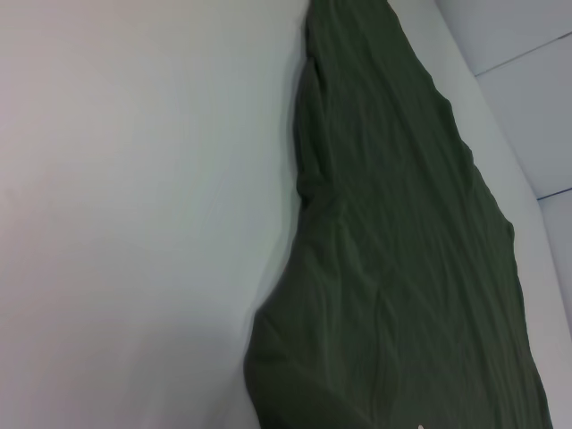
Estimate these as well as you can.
The spot at (159, 30) appears at a camera distance of 9.6 inches.
Between the spot at (315, 392) and the spot at (94, 311), the one more in the foreground is the spot at (94, 311).
The depth of the spot at (369, 156) is 16.3 inches.
The distance of the spot at (159, 30) from the spot at (549, 399) is about 25.4 inches.
